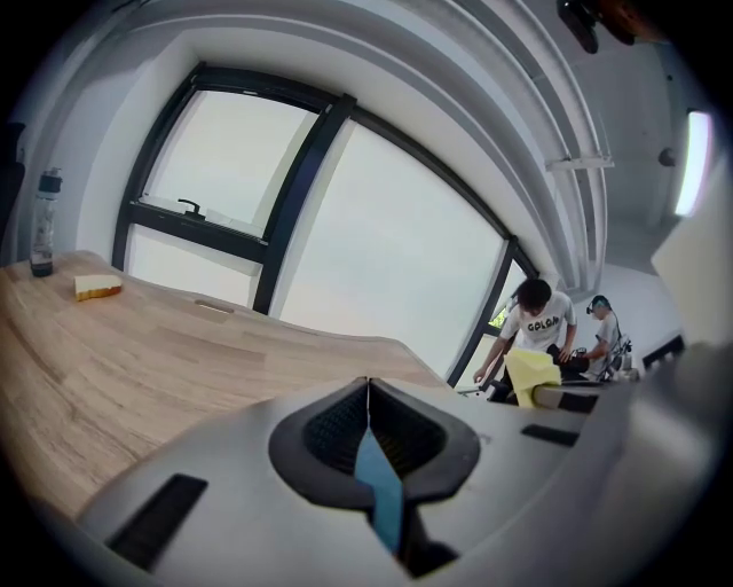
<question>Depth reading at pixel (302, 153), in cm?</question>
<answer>I'd say 62.4 centimetres.</answer>
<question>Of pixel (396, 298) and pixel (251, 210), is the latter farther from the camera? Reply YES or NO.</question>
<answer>NO</answer>
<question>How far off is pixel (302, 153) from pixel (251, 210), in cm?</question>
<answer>My estimate is 35.8 centimetres.</answer>
